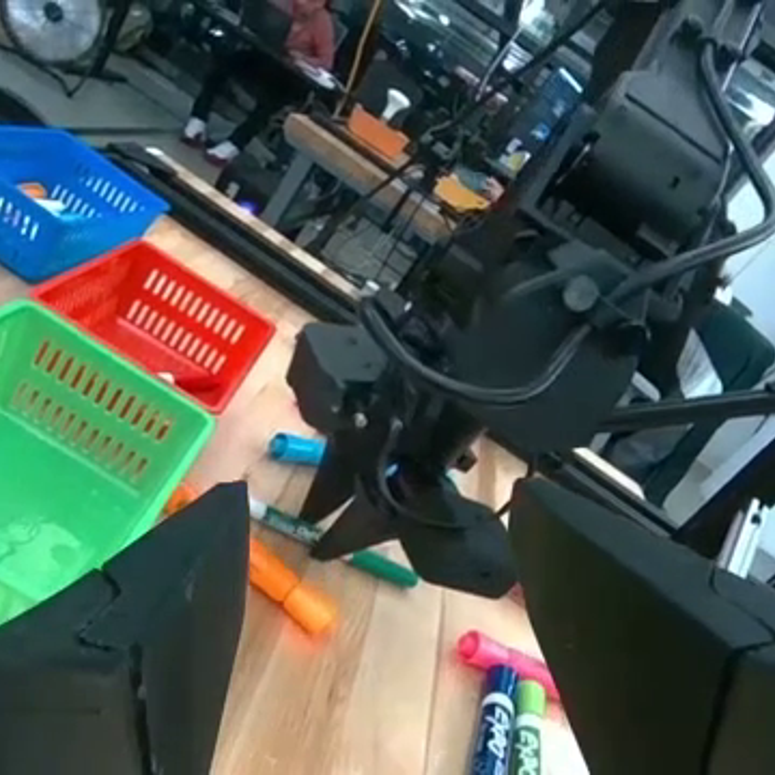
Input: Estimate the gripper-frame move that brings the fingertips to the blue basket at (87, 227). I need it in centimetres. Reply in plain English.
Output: Estimate: 16.9 cm to the left, 0.2 cm up and 37.9 cm forward.
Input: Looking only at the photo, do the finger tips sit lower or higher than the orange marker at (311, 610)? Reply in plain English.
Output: The finger tips are higher in the photo.
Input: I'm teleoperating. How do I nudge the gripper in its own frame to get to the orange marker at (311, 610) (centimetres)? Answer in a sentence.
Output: Using the gripper's own axes, the move from the fingertips to the orange marker at (311, 610) is 1.7 cm to the left, 16.6 cm down and 19.5 cm forward.
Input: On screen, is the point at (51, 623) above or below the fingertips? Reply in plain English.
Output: In the picture, the point at (51, 623) is below the fingertips.
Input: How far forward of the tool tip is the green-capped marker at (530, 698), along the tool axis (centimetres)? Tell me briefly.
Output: 20.7 cm more.
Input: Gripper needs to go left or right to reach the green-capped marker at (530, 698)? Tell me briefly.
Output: Right!
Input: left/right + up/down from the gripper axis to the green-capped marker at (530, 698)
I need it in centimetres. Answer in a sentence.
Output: The alignment correction needed for the green-capped marker at (530, 698) in the end effector's frame is 10.4 cm to the right and 23.4 cm down.
